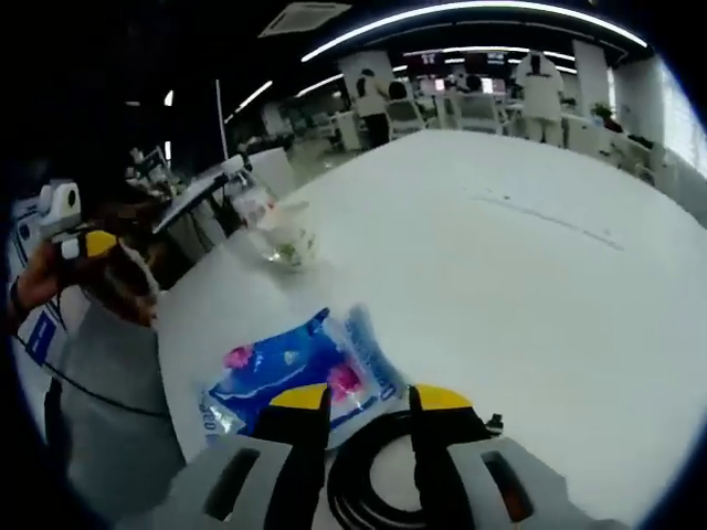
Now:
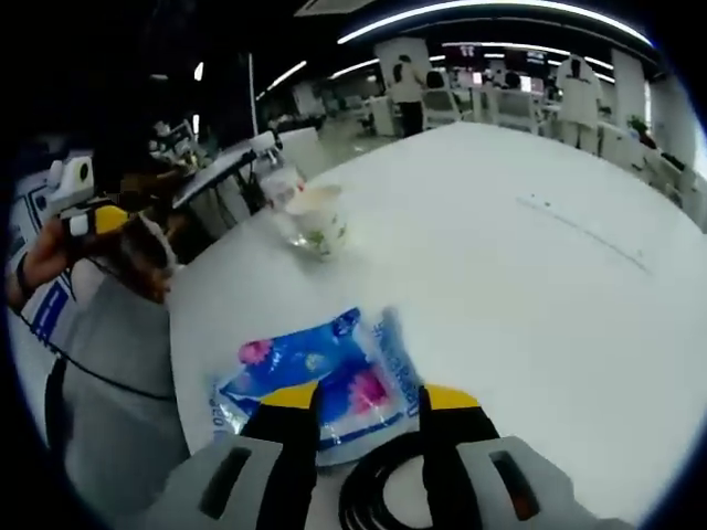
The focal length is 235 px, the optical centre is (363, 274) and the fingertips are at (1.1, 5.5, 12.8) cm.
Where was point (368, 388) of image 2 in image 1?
[343, 377]
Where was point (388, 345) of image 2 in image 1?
[358, 338]
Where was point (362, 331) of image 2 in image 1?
[332, 326]
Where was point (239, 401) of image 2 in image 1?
[226, 401]
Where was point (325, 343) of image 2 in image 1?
[301, 342]
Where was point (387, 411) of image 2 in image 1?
[362, 396]
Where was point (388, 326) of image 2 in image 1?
[358, 321]
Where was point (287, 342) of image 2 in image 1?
[268, 345]
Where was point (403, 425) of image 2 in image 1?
[378, 408]
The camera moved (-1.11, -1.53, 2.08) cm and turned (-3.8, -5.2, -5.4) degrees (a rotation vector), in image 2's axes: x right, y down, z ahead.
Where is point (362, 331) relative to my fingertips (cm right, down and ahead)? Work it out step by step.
Same point in image 1: (332, 326)
Lens distortion: small
With the camera's turn undone = (332, 326) rotated by (3.8, 5.2, 5.4) degrees = (350, 307)
Disparity in y = 307 - 331 = -24 px
Pixels from centre = 307 - 274 = 33 px
Depth = (focal length × move down - pixels from centre × move ahead) / disparity = (235 × (-1.53) - 33 × 2.08) / (-24) = (-359.55 - 68.64) / (-24) = -428.19 / (-24) = 17.8 cm
Right of the camera = (x - centre x) × depth / focal length = (362 - 363) × 17.8 / 235 = -0.1 cm
Down from the camera = (y - centre y) × depth / focal length = (331 - 274) × 17.8 / 235 = 4.3 cm
From the fingertips = (right, down, depth) - fingertips = (-0.1, 4.3, 17.8) - (1.1, 5.5, 12.8) = (-1.2, -1.2, 5.0) cm
Would the fingertips close on that exact spot? no
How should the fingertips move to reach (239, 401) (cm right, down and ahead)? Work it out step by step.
Same point in image 1: (226, 401)
Lens distortion: large, but it mostly cancels out here
With the camera's turn undone = (226, 401) rotated by (3.8, 5.2, 5.4) degrees = (247, 365)
Disparity in y = 365 - 401 = -36 px
Pixels from centre = 365 - 274 = 91 px
Depth = (focal length × move down - pixels from centre × move ahead) / disparity = (235 × (-1.53) - 91 × 2.08) / (-36) = (-359.55 - 189.28) / (-36) = -548.83 / (-36) = 15.2 cm
Right of the camera ≈ -10.2 cm
Down from the camera ≈ 10.4 cm
From the fingertips = (right, down, depth) - fingertips = (-10.2, 10.4, 15.2) - (1.1, 5.5, 12.8) = (-11.3, 4.9, 2.4) cm
Would the fingertips close on that exact spot? no
